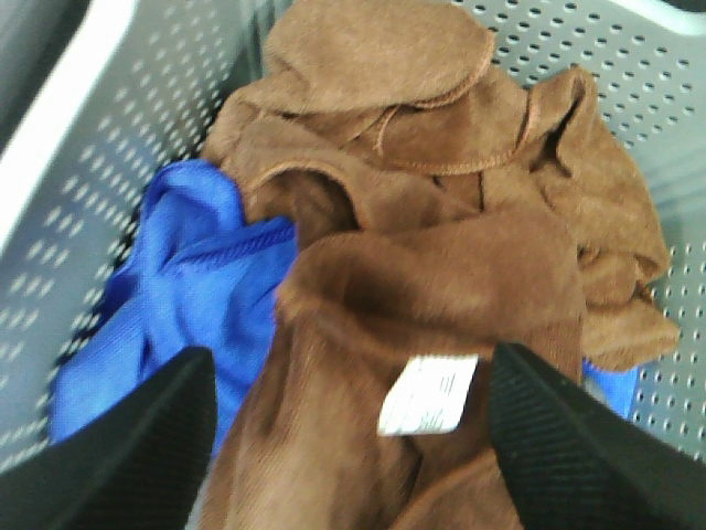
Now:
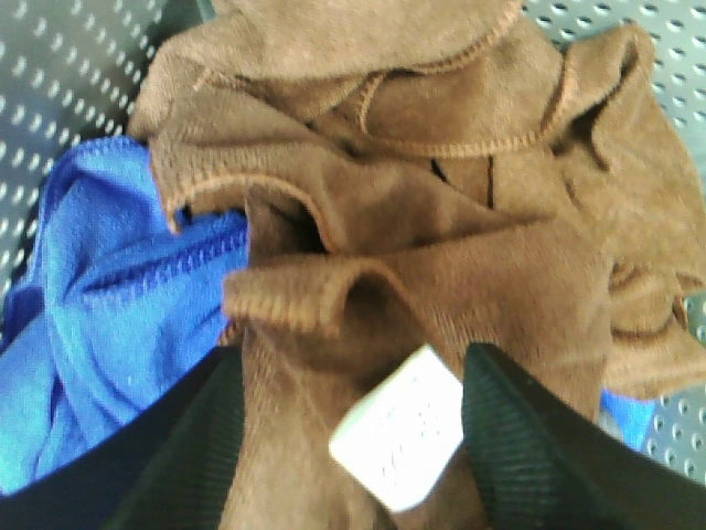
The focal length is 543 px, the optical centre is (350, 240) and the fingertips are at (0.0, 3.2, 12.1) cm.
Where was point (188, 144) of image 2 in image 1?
[261, 146]
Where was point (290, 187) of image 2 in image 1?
[334, 169]
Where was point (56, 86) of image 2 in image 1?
[146, 128]
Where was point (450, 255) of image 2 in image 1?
[452, 232]
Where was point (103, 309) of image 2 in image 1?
[192, 276]
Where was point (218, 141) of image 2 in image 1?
[281, 145]
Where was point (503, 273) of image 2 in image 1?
[493, 244]
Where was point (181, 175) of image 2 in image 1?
[259, 164]
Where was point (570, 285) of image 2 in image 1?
[545, 253]
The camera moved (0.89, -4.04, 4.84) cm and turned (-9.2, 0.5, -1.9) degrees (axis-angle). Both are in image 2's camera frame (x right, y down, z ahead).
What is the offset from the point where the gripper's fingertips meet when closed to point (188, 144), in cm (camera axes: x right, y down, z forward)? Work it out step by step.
Same point in image 1: (261, 146)
Lens distortion: small
Without the rotation = (261, 146) rotated by (9.2, -0.5, 1.9) degrees = (257, 49)
Shift in y = 49 - 144 = -95 px
Pixels from centre = 49 - 240 = -191 px
Depth = (focal length * move down - pixels from centre * move ahead) / shift = (543 * (-4.04) - (-191) * 4.84) / (-95) = (-2193.72 - (-924.44)) / (-95) = -1269.28 / (-95) = 13.4 cm
Right of the camera = (x - centre x) * depth / focal length = (188 - 350) * 13.4 / 543 = -4.0 cm
Down from the camera = (y - centre y) * depth / focal length = (144 - 240) * 13.4 / 543 = -2.4 cm
Offset = (right, down, depth) - fingertips = (-4.0, -2.4, 13.4) - (0.0, 3.2, 12.1) = (-4.0, -5.6, 1.3) cm
Is that point where the fingertips would close? no
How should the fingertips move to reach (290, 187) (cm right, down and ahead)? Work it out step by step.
Same point in image 1: (334, 169)
Lens distortion: small
Without the rotation = (334, 169) rotated by (9.2, -0.5, 1.9) degrees = (333, 77)
Shift in y = 77 - 187 = -110 px
Pixels from centre = 77 - 240 = -163 px
Depth = (focal length * move down - pixels from centre * move ahead) / shift = (543 * (-4.04) - (-163) * 4.84) / (-110) = (-2193.72 - (-788.92)) / (-110) = -1404.8 / (-110) = 12.8 cm
Right of the camera = (x - centre x) * depth / focal length = (290 - 350) * 12.8 / 543 = -1.4 cm
Down from the camera = (y - centre y) * depth / focal length = (187 - 240) * 12.8 / 543 = -1.2 cm
Offset = (right, down, depth) - fingertips = (-1.4, -1.2, 12.8) - (0.0, 3.2, 12.1) = (-1.4, -4.4, 0.7) cm
Is that point where the fingertips would close? no
